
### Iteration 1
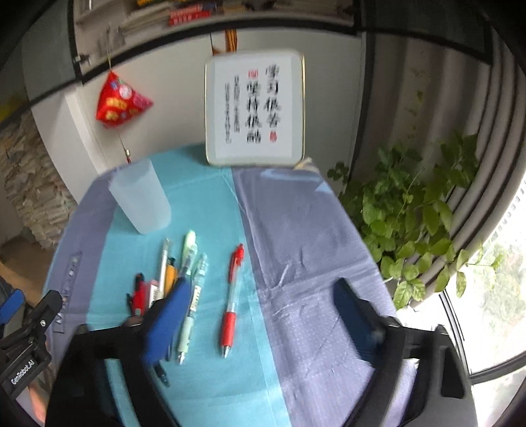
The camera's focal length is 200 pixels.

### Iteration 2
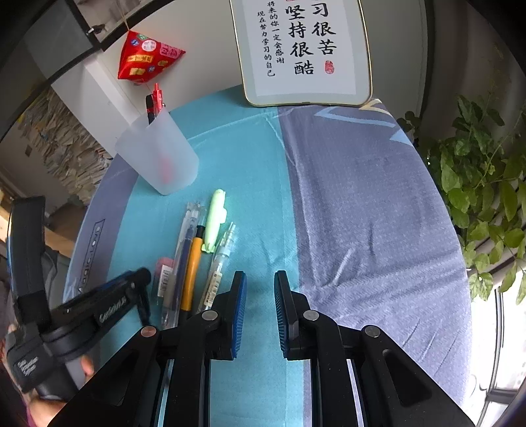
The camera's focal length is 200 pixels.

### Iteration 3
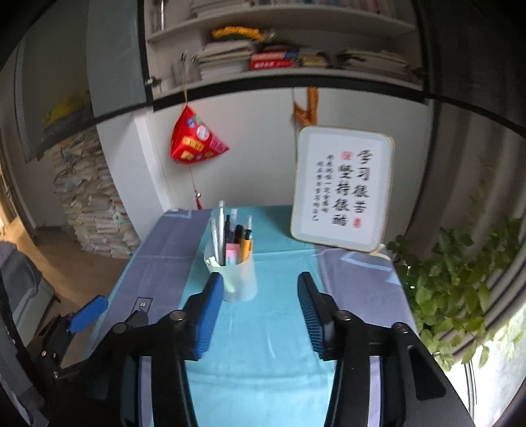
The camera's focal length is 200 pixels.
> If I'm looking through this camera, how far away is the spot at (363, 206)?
356 mm
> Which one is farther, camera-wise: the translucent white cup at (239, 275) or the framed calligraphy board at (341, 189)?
The framed calligraphy board
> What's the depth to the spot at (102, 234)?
1064 mm
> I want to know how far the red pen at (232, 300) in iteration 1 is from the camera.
202 mm
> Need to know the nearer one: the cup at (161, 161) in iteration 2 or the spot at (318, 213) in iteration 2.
The spot at (318, 213) in iteration 2
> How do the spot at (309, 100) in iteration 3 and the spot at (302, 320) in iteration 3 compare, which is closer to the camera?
The spot at (302, 320) in iteration 3
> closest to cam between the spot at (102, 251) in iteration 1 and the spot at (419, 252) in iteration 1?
The spot at (102, 251) in iteration 1
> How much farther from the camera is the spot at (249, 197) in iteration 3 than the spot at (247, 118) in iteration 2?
496 mm
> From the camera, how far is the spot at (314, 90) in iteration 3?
508 mm
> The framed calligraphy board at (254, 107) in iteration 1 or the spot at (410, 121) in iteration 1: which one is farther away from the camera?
The spot at (410, 121) in iteration 1
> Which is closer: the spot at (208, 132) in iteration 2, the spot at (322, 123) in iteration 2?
The spot at (322, 123) in iteration 2
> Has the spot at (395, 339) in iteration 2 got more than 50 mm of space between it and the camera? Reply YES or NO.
YES
